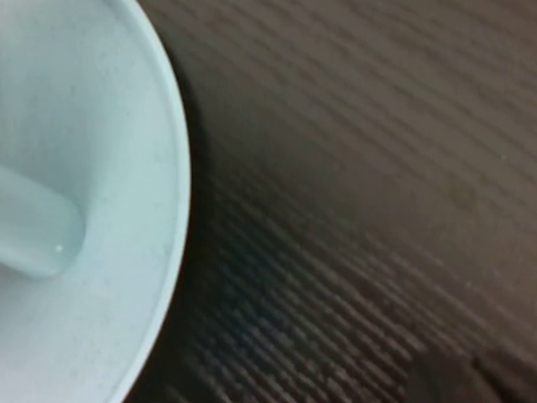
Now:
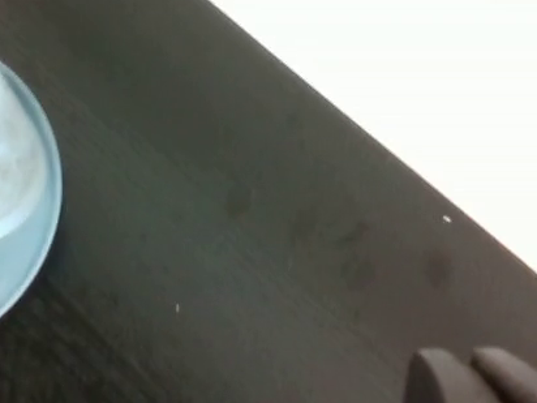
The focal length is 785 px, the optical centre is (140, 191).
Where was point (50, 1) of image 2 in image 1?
out of view
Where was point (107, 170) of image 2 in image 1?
[281, 106]
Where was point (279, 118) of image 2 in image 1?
out of view
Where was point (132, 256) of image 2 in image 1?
[352, 281]
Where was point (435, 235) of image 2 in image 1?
out of view
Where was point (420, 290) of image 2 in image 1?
out of view
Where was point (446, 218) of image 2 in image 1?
out of view
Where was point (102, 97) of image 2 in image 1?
out of view
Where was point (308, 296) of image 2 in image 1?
out of view
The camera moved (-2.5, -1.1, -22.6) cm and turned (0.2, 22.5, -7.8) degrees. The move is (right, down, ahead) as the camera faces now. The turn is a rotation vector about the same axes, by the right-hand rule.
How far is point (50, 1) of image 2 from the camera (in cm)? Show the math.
In image 1: out of view, so can't triangulate
Depth: about 46.9 cm
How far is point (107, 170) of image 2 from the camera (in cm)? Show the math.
In image 1: (281, 106)
Lens distortion: small
Corrected for the turn = (281, 106) rotated by (-0.2, -22.5, 7.8) degrees = (-20, 107)
Shift in x = -20 - 107 = -127 px
Pixels from centre = -20 - 140 = -160 px
Depth = (focal length * move right - pixels from centre * move ahead) / shift = (785 * (-2.5) - (-160) * (-22.6)) / (-127) = (-1962.5 - 3616) / (-127) = -5578.5 / (-127) = 43.9 cm
